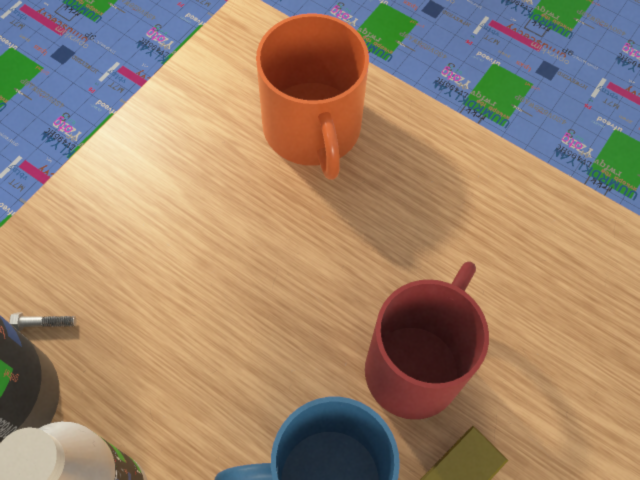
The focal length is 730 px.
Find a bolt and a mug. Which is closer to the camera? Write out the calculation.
Bolt: pixel (40, 321), depth ≈ 53.6 cm
Mug: pixel (312, 73), depth ≈ 62.7 cm
Comparison: 53.6 < 62.7
Closer to the camera: bolt
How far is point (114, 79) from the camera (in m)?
1.50
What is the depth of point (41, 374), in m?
0.49
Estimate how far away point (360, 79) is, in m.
0.54
